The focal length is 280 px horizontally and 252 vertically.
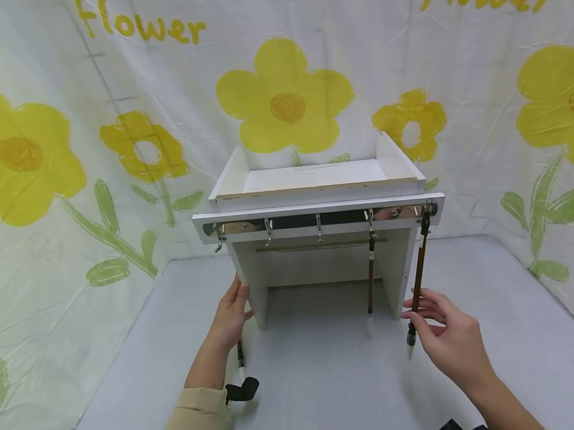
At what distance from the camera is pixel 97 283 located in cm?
62.3

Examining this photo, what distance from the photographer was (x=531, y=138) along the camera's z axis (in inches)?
21.78

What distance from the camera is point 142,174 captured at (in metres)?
0.679

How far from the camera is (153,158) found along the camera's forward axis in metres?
0.655

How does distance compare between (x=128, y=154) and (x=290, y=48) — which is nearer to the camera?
(x=290, y=48)

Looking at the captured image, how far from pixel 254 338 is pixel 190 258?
1.267 feet

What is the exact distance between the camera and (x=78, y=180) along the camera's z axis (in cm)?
60.5

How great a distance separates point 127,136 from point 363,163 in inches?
20.35

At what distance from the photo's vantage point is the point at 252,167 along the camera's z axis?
677 mm

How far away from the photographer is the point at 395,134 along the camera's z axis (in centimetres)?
59.3

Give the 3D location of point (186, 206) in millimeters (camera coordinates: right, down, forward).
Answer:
(-261, -26, 759)

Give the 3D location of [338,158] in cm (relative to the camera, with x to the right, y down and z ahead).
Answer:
(12.0, -14.5, 64.7)

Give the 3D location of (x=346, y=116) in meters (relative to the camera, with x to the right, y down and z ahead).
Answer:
(0.126, -0.234, 0.596)

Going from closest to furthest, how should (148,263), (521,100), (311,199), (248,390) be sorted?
(311,199)
(248,390)
(521,100)
(148,263)

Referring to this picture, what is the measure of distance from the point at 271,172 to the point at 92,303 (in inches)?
19.01

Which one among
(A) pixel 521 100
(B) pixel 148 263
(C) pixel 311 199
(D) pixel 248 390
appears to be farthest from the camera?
(B) pixel 148 263

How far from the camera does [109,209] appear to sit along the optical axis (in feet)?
2.246

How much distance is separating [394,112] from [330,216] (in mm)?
307

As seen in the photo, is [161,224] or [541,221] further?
[161,224]

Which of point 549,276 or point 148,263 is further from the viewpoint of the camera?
point 148,263

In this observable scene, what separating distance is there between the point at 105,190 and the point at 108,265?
0.191 metres

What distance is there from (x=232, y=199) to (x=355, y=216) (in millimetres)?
197

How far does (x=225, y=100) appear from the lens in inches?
22.59
